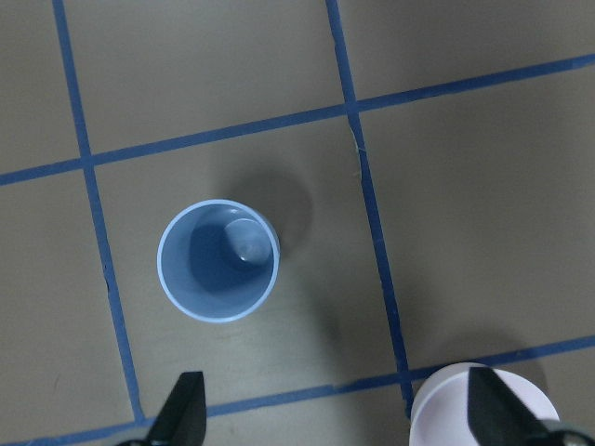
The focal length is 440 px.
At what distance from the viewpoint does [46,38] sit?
38.1cm

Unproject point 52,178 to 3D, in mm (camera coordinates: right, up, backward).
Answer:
(-227, 39, -391)

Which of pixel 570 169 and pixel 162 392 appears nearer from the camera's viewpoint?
pixel 570 169

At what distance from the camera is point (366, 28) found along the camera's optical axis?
0.373 metres

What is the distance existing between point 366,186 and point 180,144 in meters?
0.169

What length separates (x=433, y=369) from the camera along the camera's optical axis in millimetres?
388

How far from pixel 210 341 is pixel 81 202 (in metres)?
0.172

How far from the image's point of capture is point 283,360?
1.290ft

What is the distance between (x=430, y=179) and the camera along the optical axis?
1.244 feet

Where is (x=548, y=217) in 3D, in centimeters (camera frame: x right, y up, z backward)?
(21.2, 0.3, -37.7)

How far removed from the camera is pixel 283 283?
0.391m

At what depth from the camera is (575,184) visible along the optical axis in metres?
0.374

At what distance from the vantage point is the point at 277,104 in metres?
0.380

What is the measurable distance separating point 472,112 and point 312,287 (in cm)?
20.6

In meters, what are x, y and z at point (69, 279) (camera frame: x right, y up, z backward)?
(-0.215, -0.053, -0.397)

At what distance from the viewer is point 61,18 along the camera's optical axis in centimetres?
38.0

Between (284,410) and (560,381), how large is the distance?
246mm

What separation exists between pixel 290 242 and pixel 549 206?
228 mm

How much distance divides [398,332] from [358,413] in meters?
0.082
